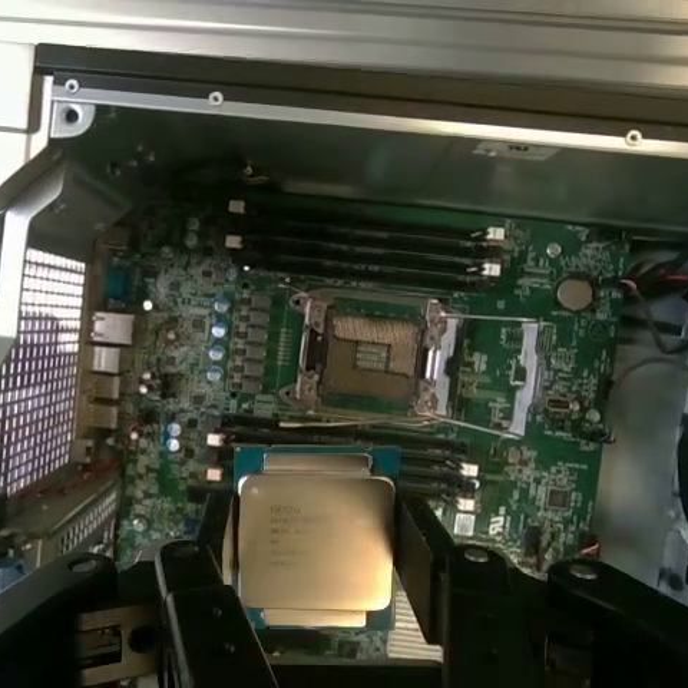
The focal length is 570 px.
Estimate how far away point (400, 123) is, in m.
0.19
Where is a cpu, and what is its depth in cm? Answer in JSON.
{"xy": [317, 538], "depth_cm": 13.5}
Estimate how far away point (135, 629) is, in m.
0.10
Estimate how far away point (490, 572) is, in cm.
9.6
